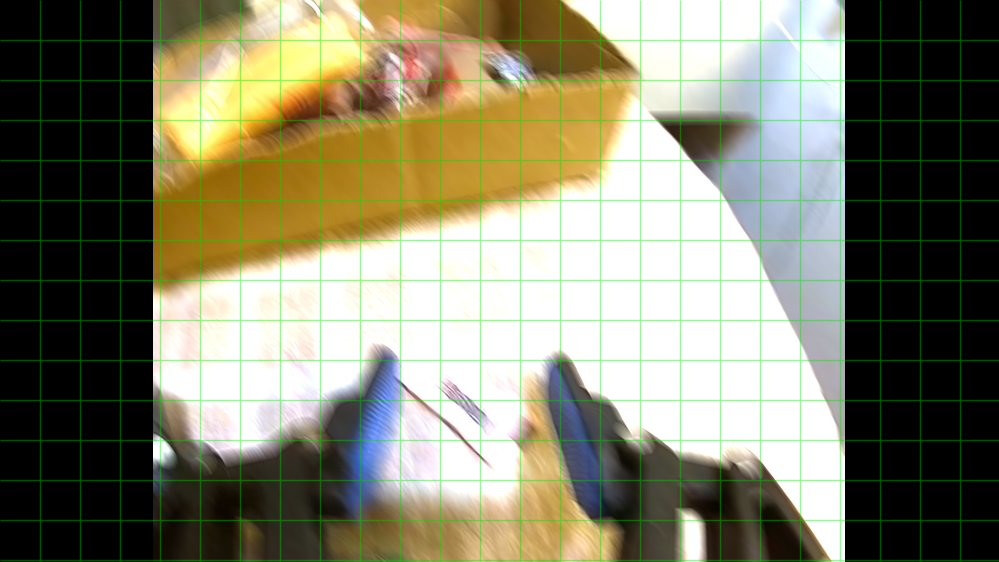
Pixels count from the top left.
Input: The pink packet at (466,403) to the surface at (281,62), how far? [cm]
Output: Around 14.6cm.
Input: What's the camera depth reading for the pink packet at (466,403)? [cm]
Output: Around 12.7cm.
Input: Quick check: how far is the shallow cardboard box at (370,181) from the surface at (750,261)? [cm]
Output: Around 18.3cm.
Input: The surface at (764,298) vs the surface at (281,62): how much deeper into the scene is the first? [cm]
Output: Around 4.4cm.
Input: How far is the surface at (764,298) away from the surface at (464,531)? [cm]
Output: Around 16.7cm.
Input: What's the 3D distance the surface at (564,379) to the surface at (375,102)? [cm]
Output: Around 12.1cm.
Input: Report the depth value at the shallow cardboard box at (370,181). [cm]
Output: Around 13.7cm.
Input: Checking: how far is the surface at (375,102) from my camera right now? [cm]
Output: Around 13.5cm.
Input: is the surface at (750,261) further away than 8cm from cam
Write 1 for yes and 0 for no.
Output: 1
